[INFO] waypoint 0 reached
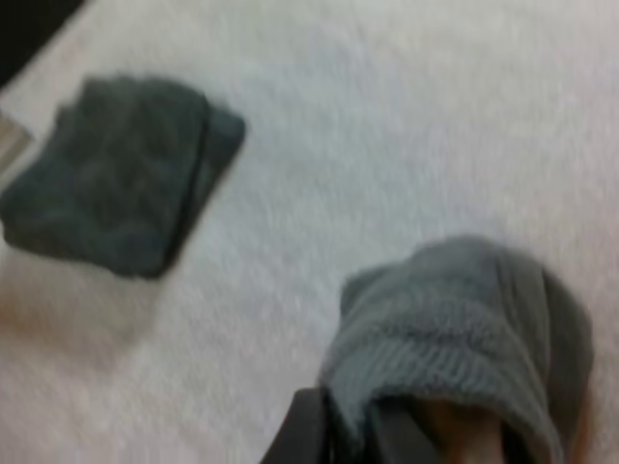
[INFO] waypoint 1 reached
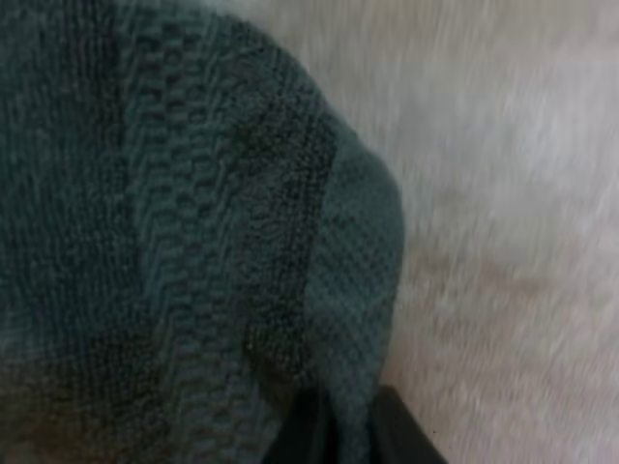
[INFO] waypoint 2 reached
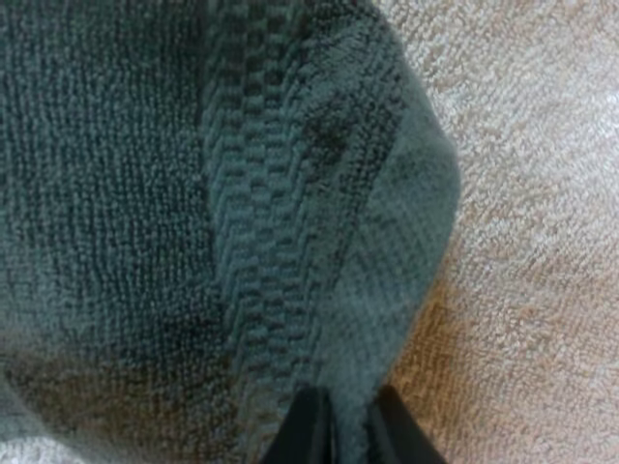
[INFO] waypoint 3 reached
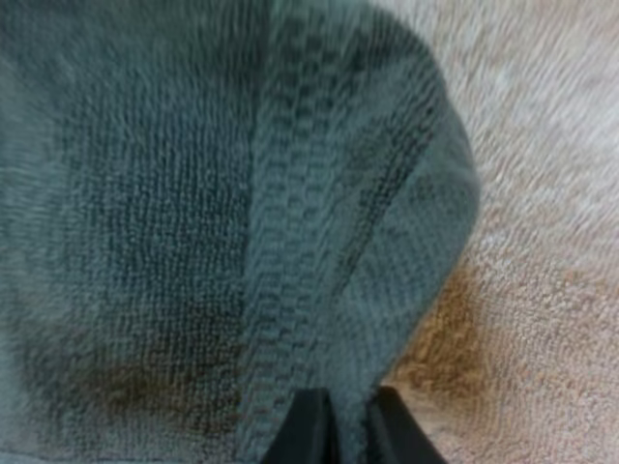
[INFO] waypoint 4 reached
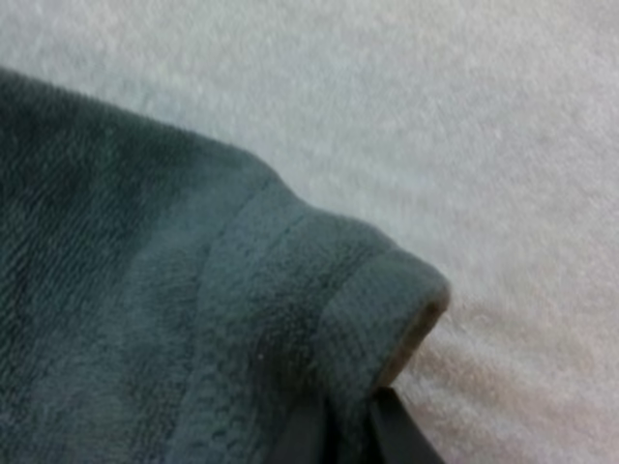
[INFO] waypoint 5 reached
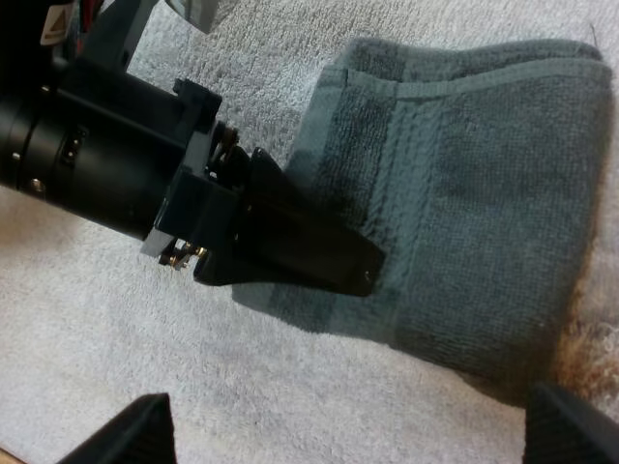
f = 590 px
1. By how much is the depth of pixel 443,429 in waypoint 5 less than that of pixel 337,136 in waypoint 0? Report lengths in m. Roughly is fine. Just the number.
0.17
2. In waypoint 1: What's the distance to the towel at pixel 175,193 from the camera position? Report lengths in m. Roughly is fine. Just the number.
0.15
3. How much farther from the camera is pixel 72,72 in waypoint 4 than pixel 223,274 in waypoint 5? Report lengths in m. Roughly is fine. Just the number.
0.13
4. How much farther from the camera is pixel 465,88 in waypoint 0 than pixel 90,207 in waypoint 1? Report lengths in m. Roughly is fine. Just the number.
0.29
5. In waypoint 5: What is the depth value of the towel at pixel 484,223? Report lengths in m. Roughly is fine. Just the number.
0.28
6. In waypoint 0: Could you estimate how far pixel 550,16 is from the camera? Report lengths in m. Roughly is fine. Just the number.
0.43
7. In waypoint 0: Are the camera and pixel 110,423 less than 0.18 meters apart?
no
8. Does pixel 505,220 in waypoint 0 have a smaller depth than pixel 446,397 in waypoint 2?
no
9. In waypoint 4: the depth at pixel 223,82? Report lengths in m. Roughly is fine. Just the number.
0.36
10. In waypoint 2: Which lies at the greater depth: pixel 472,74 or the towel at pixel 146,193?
pixel 472,74
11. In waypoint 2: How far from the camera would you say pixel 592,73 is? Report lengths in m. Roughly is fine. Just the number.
0.19
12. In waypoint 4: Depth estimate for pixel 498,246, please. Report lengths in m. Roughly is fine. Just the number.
0.36
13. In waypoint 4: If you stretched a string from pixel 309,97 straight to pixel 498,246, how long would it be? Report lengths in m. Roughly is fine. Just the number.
0.15
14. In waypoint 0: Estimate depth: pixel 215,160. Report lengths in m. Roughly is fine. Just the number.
0.45
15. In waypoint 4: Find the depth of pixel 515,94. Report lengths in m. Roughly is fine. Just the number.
0.39
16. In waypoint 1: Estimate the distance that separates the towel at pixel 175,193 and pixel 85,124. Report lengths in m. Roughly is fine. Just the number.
0.03
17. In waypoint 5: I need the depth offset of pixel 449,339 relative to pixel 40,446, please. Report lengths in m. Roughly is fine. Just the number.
-0.11
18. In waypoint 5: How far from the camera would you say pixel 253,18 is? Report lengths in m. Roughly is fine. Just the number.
0.35
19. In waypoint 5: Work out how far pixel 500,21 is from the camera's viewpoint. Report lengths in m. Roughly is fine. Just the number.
0.29
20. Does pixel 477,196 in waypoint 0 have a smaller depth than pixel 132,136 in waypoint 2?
no
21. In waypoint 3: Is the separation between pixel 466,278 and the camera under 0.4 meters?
yes
